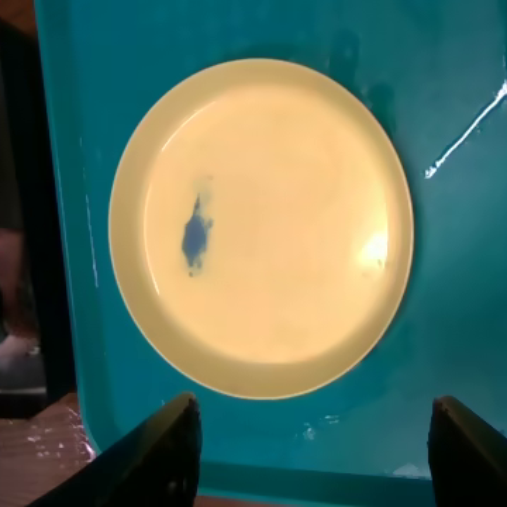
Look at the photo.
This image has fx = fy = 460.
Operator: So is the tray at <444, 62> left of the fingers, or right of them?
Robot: right
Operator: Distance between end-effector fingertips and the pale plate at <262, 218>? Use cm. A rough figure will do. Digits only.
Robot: 18
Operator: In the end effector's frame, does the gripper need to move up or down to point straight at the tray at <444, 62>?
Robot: up
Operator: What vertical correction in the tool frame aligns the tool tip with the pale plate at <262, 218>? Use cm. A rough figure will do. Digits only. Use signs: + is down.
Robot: 2
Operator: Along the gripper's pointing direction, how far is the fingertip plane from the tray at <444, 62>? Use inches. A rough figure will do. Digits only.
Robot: 7
